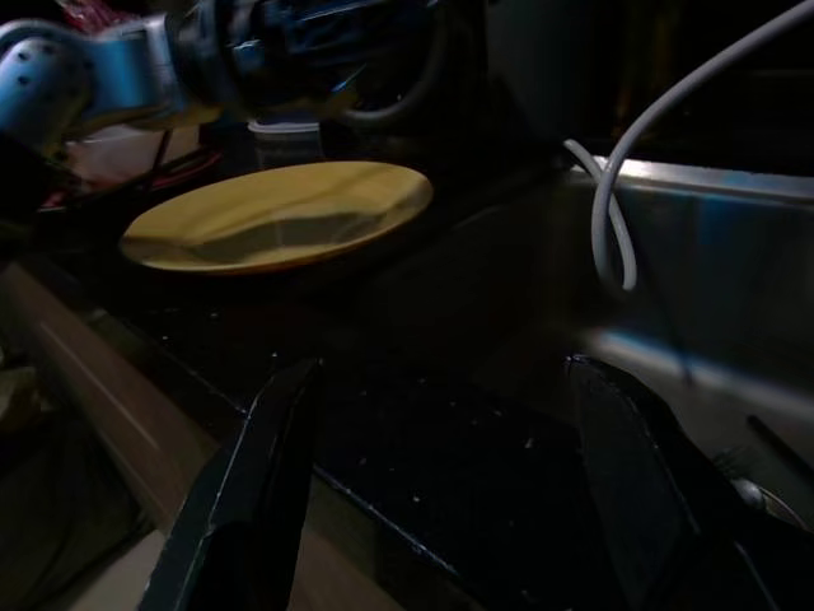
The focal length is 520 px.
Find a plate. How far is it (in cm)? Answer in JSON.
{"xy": [280, 215], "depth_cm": 41.4}
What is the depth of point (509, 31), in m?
0.51
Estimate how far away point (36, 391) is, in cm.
97.1
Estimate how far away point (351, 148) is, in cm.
51.1
